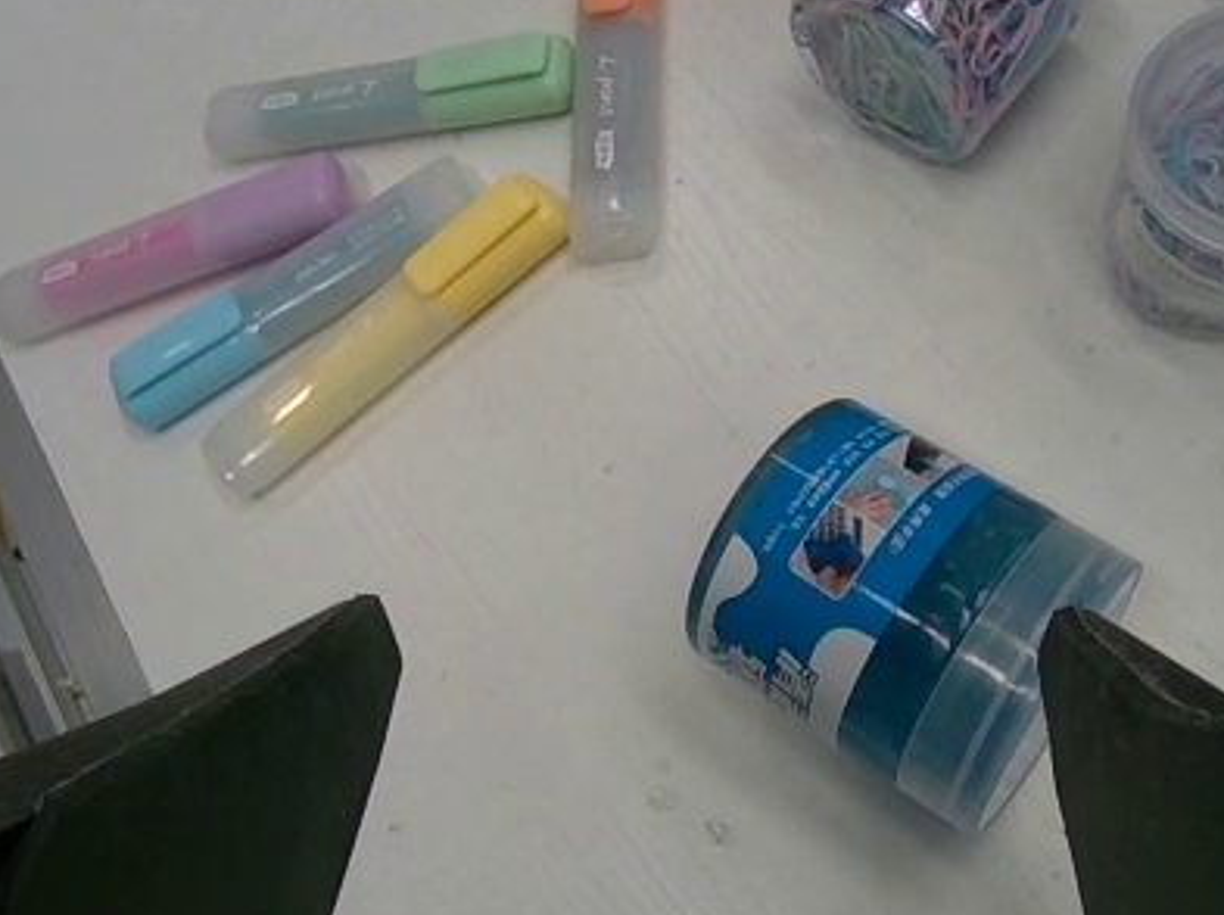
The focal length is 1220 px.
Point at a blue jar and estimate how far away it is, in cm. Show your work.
Location: (879, 589)
Opposite edges: (819, 737), (979, 470)
Size in the image = √((979 - 819)² + (737 - 470)²) = 311 px
Actual size ≈ 6.0 cm
Distance from the camera = focal length × actual size / size in the image = 1220 × 6.0 / 311 = 23.5 cm
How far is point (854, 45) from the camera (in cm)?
30.1
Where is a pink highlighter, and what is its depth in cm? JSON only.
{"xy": [263, 216], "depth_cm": 34.9}
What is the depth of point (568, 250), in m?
0.342
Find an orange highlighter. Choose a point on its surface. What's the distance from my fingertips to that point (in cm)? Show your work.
Where the fingertips would meet: at (715, 636), depth ≈ 14.9 cm
Orange highlighter: at (618, 110), depth ≈ 33.8 cm
Forward = object depth - fingertip depth = 33.8 - 14.9 = 18.9 cm
Right of the fingertips ≈ -3.5 cm
Down from the fingertips ≈ -12.5 cm
Straight-line distance = √(forward² + right² + down²) = √(18.9² + (-3.5)² + (-12.5)²) = 22.9 cm
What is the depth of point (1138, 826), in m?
0.114
